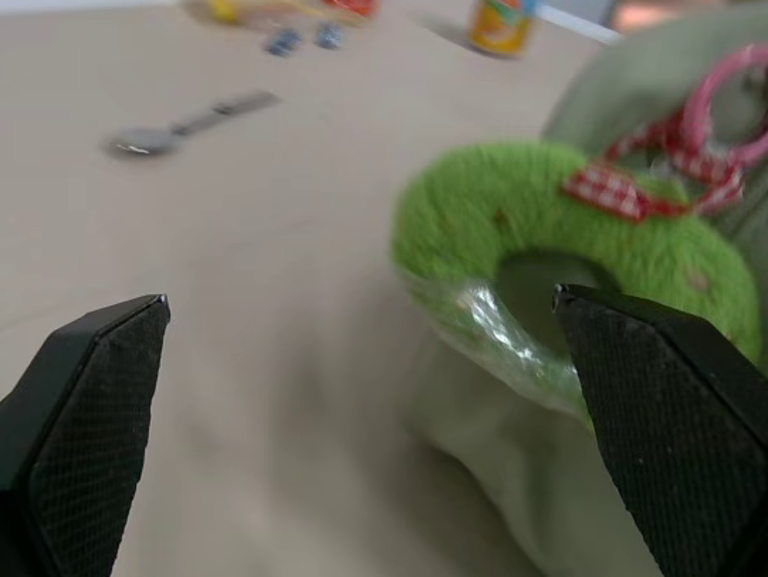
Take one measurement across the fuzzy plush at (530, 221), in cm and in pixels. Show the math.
True size ≈ 7.7 cm
Endpoints: (405, 191), (752, 275)
Size in pixels = √((752 − 405)² + (275 − 191)²) = 357 px
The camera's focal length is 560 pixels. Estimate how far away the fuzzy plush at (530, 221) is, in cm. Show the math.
Depth = focal length × true size ÷ size in pixels = 560 × 7.7 ÷ 357 = 12.1 cm
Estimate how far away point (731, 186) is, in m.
0.119
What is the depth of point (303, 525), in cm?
18.2
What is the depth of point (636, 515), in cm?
7.7
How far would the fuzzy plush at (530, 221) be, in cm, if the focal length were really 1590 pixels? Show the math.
Depth = focal length × true size ÷ size in pixels = 1590 × 7.7 ÷ 357 = 34.3 cm
